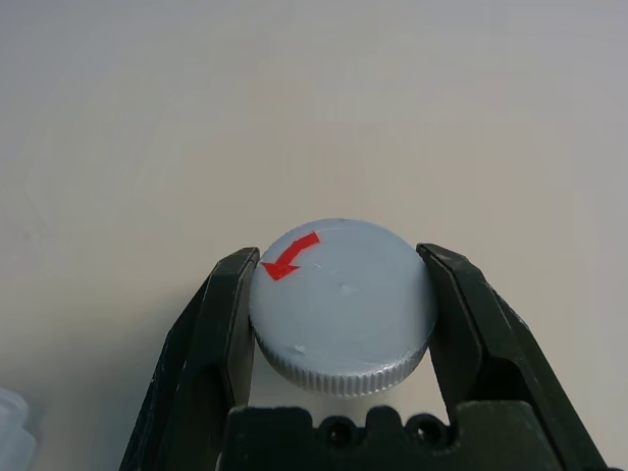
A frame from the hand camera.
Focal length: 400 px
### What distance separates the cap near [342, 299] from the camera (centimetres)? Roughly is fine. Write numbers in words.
Eleven centimetres.

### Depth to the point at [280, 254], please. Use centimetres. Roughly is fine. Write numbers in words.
Eleven centimetres.

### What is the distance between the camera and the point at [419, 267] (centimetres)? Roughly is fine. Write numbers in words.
Eleven centimetres.

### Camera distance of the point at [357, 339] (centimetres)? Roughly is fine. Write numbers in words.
Ten centimetres.

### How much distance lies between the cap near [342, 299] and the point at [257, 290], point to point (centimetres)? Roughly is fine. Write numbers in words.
Two centimetres.

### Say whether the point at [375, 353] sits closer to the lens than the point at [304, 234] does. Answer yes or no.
Yes.

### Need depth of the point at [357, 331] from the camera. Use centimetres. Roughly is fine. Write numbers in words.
Ten centimetres.

